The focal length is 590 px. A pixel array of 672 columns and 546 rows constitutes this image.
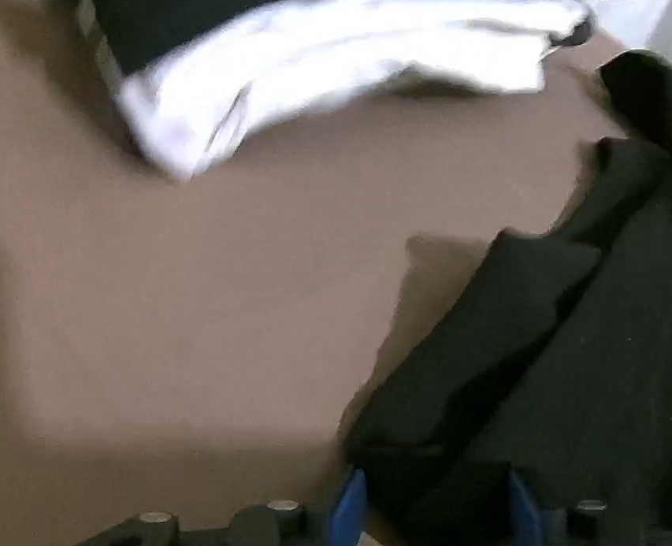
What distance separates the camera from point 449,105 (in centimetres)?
34.0

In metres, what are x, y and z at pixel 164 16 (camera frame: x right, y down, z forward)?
(-0.064, -0.093, 0.193)

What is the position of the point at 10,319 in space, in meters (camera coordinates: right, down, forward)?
(-0.108, 0.011, 0.172)

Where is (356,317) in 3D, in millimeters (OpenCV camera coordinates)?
(7, 16, 213)

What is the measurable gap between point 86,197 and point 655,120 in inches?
15.93

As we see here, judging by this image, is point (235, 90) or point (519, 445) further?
point (235, 90)

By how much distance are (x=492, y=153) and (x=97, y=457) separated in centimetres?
25.7

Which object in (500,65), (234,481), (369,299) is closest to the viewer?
(234,481)

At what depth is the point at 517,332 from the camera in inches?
7.83

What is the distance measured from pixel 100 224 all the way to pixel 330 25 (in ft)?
0.399

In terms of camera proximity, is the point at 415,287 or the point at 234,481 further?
the point at 415,287

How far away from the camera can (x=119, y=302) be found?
0.188 m

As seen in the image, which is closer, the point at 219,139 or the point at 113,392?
the point at 113,392

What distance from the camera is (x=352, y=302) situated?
21.7cm

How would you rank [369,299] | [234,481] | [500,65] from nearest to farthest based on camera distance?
[234,481], [369,299], [500,65]

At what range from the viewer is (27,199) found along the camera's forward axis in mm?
206

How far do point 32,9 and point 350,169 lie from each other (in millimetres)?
231

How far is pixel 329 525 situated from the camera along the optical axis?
0.324ft

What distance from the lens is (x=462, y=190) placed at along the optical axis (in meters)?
0.285

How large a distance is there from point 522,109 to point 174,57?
24.6cm

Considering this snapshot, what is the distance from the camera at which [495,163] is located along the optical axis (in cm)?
31.2

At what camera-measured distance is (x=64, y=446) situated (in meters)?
0.151

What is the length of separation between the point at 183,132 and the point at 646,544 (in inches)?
8.43
